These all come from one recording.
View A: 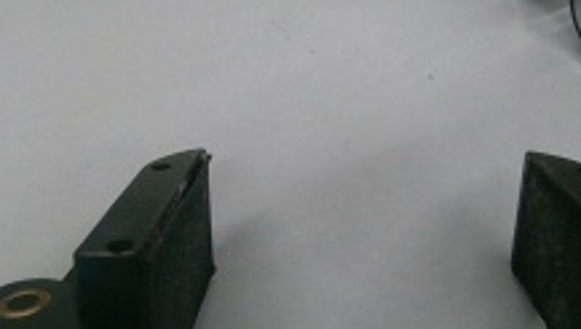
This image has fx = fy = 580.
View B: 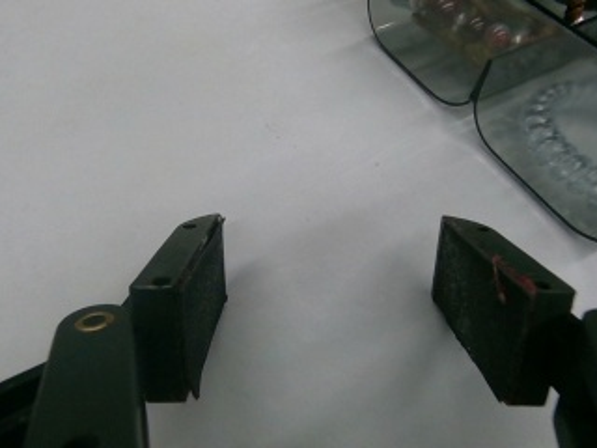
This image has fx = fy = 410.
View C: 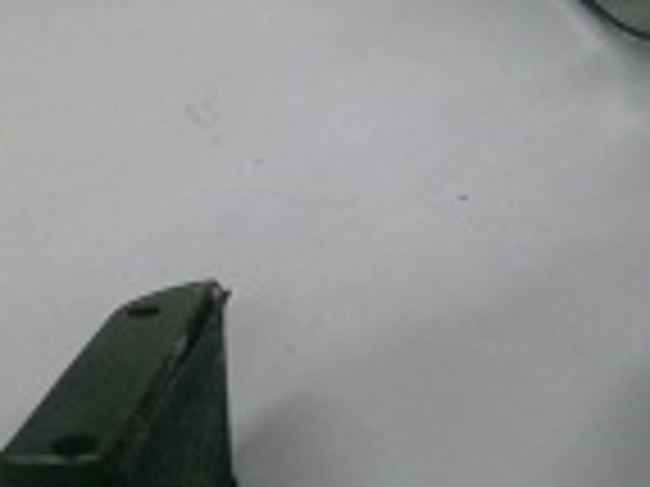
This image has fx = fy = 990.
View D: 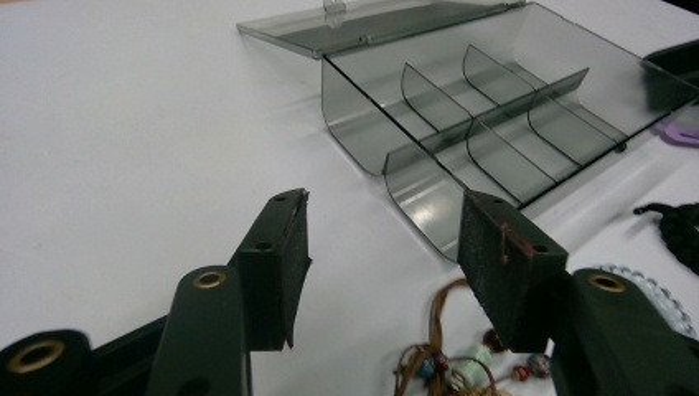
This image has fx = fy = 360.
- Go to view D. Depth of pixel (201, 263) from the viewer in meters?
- approximately 0.153 m
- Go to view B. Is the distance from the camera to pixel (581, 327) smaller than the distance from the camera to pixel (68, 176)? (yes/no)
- yes
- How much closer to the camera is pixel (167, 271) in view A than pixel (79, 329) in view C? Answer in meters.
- 0.045 m
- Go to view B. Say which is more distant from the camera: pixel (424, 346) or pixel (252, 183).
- pixel (252, 183)
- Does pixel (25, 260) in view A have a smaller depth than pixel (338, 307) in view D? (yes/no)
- yes
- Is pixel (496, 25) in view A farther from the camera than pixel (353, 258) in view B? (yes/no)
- yes
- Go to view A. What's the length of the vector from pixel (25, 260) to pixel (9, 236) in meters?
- approximately 0.007 m
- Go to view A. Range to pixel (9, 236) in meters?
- approximately 0.112 m
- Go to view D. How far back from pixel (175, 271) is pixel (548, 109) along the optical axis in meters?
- approximately 0.089 m
